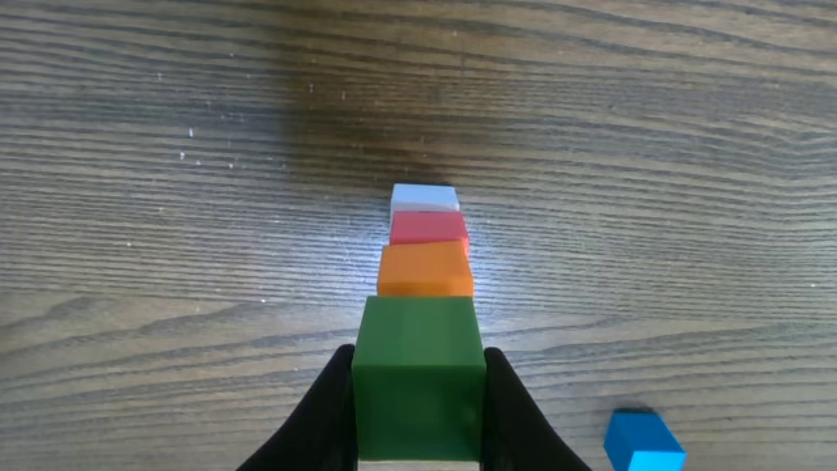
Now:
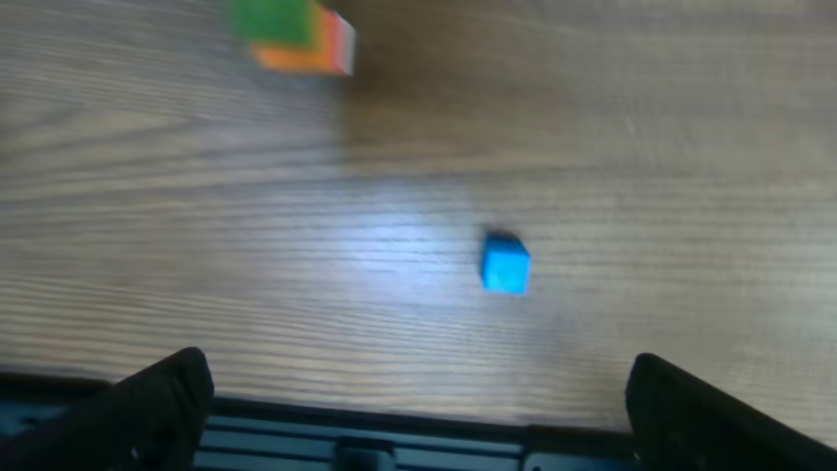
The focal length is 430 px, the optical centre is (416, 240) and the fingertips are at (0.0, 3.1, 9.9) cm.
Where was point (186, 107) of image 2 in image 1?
[231, 290]
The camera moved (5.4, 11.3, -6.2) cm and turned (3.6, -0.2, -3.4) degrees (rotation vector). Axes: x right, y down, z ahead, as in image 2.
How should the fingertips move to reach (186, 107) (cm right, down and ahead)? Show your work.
In image 1: (231, 290)
Lens distortion: small
Without the rotation = (231, 290) rotated by (-3.6, 0.2, 3.4) degrees = (228, 306)
Shift in y = 306 - 107 = 199 px
Pixels from centre = 306 - 240 = 66 px
Depth = (focal length * move down - pixels from centre * move ahead) / shift = (430 * 11.3 - 66 * (-6.2)) / 199 = (4859 - (-409.2)) / 199 = 5268.2 / 199 = 26.5 cm
Right of the camera = (x - centre x) * depth / focal length = (186 - 416) * 26.5 / 430 = -14.2 cm
Down from the camera = (y - centre y) * depth / focal length = (107 - 240) * 26.5 / 430 = -8.2 cm
From the fingertips = (right, down, depth) - fingertips = (-14.2, -8.2, 26.5) - (0.0, 3.1, 9.9) = (-14.2, -11.3, 16.6) cm
Would closing now pinch that exact spot? no
